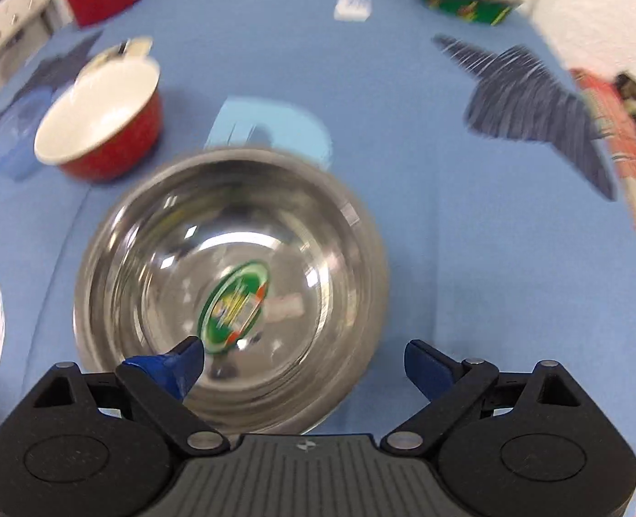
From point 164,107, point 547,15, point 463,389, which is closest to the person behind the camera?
point 463,389

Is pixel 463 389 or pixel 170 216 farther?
pixel 170 216

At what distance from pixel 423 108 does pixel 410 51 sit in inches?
3.70

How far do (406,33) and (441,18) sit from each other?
0.084 metres

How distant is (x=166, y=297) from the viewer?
5.80 inches

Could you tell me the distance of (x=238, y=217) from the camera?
0.156m

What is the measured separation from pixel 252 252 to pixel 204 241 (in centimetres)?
2.4

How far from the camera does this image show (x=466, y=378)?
0.081 m

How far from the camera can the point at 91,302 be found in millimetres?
121

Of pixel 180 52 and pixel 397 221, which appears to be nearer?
pixel 397 221

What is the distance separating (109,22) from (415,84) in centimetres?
50.0

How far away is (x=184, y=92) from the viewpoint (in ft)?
0.847

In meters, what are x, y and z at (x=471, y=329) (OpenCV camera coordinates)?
(0.083, 0.038, 0.169)

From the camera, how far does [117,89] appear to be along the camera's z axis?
21.1cm

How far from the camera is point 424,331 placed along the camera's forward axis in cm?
16.9

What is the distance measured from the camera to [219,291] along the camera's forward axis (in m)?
0.152

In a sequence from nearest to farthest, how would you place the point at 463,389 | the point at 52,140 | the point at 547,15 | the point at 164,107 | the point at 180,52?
the point at 463,389 → the point at 52,140 → the point at 164,107 → the point at 180,52 → the point at 547,15

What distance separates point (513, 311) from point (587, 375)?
2.78 inches

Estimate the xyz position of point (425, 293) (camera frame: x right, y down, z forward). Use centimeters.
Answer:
(5.8, 1.9, 17.8)

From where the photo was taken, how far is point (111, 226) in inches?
5.29

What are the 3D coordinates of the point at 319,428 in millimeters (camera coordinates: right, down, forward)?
(1, 81, 149)

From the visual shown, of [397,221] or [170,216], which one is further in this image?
[397,221]

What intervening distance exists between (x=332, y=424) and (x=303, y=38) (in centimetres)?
33.4
